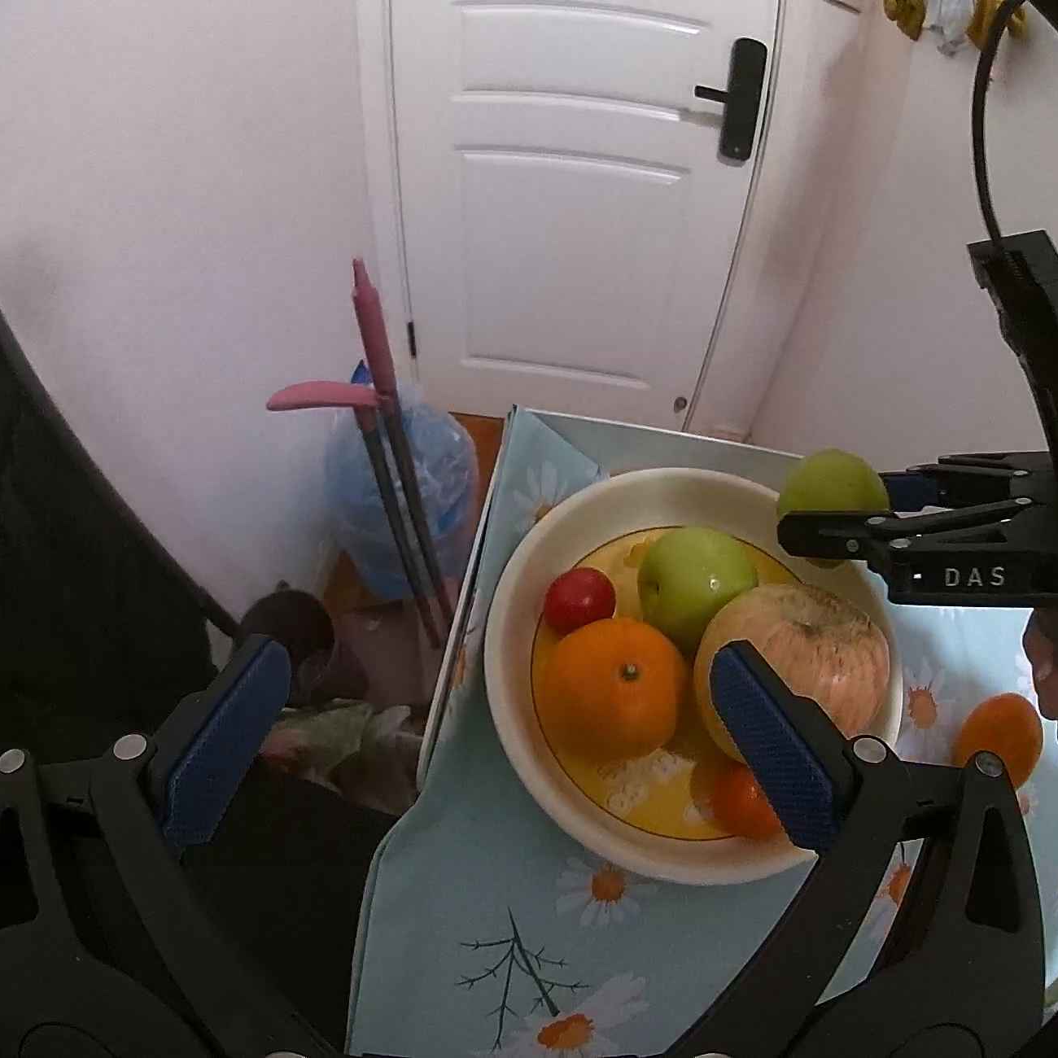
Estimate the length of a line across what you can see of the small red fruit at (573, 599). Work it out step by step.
Real size ≈ 3.1 cm
Endpoints: (543, 612), (612, 585)
Size in the image = √((612 − 543)² + (612 − 585)²) = 74 px
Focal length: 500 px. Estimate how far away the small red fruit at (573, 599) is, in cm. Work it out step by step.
Depth = focal length × real size ÷ size in the image = 500 × 3.1 ÷ 74 = 20.9 cm
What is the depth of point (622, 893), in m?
0.150
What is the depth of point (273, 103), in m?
0.530
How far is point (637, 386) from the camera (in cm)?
125.0
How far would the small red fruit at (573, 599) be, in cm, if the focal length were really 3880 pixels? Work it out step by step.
Depth = focal length × real size ÷ size in the image = 3880 × 3.1 ÷ 74 = 162.5 cm
